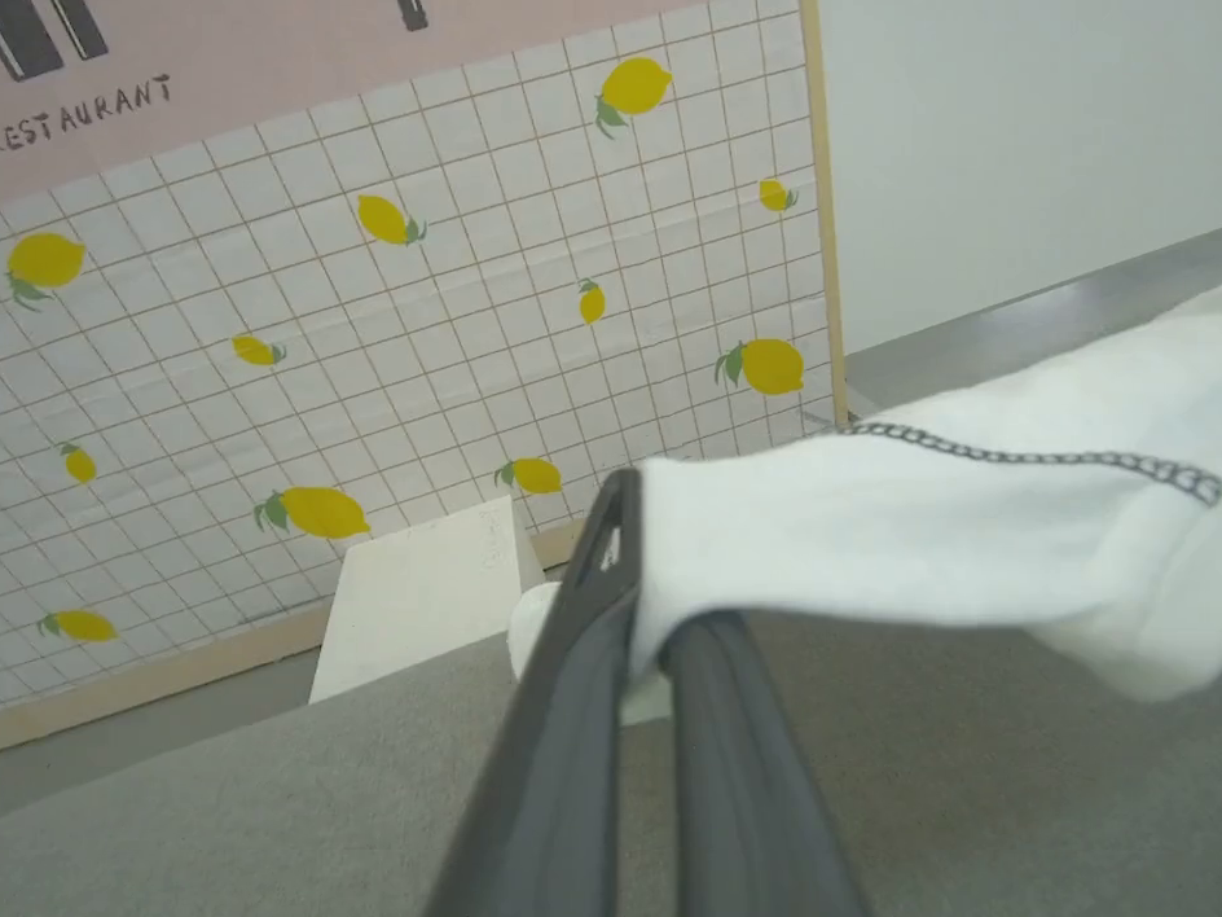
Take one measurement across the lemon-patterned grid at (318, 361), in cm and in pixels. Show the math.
Actual span ≈ 47.4 cm
Opposite edges: (244, 127), (374, 536)
Span in the image = √((374 - 244)² + (536 - 127)²) = 429 px
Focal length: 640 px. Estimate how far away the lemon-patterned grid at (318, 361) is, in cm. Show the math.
Depth = focal length · actual span / span in the image = 640 · 47.4 / 429 = 70.7 cm
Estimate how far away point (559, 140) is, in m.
0.648
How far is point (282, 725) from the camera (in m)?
0.319
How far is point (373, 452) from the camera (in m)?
0.766
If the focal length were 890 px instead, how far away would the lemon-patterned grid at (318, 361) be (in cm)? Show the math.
Depth = focal length · actual span / span in the image = 890 · 47.4 / 429 = 98.3 cm
